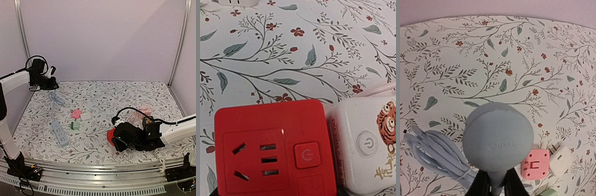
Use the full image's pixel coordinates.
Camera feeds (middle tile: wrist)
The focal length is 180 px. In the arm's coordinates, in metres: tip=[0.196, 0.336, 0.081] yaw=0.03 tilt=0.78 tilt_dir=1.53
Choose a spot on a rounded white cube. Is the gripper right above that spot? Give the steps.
Rounded white cube: at (375, 145)
Where the gripper would land: (278, 194)
Error right in the picture ≈ 0.053 m
Error up in the picture ≈ 0.024 m
Picture right, in the arm's axes = (cos(yaw), sin(yaw)) = (cos(0.03), sin(0.03)) = (1.000, 0.030)
Picture up, in the arm's axes = (-sin(yaw), cos(yaw)) = (-0.030, 1.000)
Move = error right × picture right + error up × picture up = 0.053 × (1.000, 0.030) + 0.024 × (-0.030, 1.000) = (0.052, 0.026) m
Target = tip + move = (0.196, 0.336) + (0.052, 0.026) = (0.248, 0.362) m
Distance to move = √(0.052² + 0.026²) = 0.058 m
Lined up (within 0.02 m)? 0.058 ≥ 0.02, so no
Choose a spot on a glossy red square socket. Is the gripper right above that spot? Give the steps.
Glossy red square socket: at (275, 163)
Where the gripper would land: (278, 194)
Error right in the picture ≈ -0.002 m
Error up in the picture ≈ 0.019 m
Picture right, in the arm's axes = (cos(yaw), sin(yaw)) = (cos(0.03), sin(0.03)) = (1.000, 0.030)
Picture up, in the arm's axes = (-sin(yaw), cos(yaw)) = (-0.030, 1.000)
Move = error right × picture right + error up × picture up = -0.002 × (1.000, 0.030) + 0.019 × (-0.030, 1.000) = (-0.003, 0.019) m
Target = tip + move = (0.196, 0.336) + (-0.003, 0.019) = (0.193, 0.355) m
Distance to move = √((-0.003)² + 0.019²) = 0.019 m
Lined up (within 0.02 m)? 0.019 < 0.02, so yes
